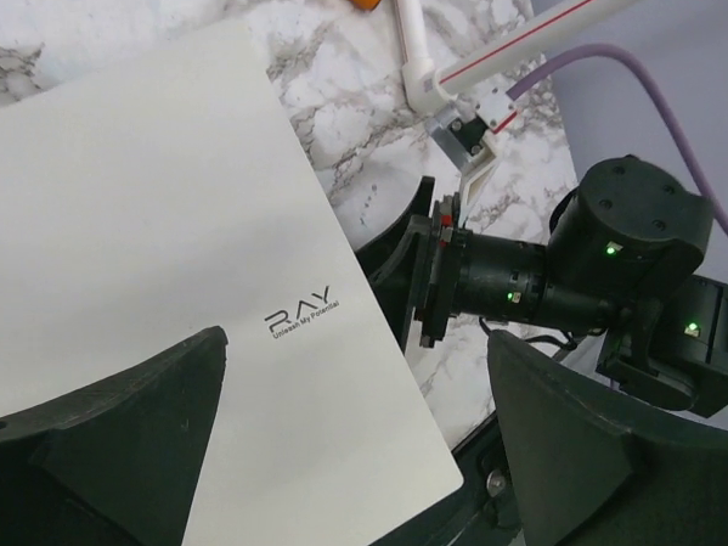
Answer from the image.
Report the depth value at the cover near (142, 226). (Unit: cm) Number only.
24.3
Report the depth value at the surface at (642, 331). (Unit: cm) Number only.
26.9
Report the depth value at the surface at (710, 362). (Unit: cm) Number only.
26.2
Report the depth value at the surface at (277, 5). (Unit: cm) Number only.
39.9
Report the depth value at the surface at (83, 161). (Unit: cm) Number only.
23.5
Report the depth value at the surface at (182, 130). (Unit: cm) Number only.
24.4
